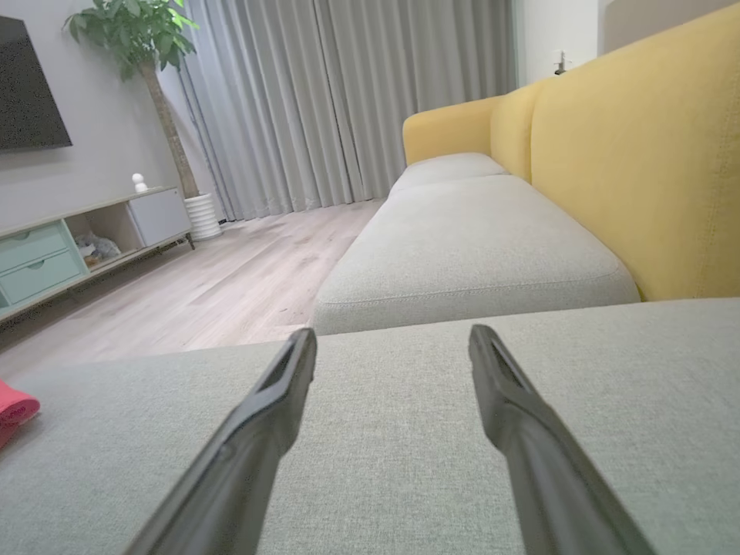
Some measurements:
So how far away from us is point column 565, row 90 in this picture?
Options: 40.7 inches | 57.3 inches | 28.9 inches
40.7 inches
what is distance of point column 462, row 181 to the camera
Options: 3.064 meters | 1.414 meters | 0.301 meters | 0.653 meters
1.414 meters
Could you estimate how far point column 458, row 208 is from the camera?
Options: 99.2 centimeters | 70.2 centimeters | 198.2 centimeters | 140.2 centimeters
99.2 centimeters
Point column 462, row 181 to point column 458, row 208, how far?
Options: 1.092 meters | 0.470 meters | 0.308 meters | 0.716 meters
0.470 meters
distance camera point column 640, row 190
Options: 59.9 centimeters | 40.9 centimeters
59.9 centimeters
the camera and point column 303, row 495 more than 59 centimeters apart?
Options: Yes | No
No
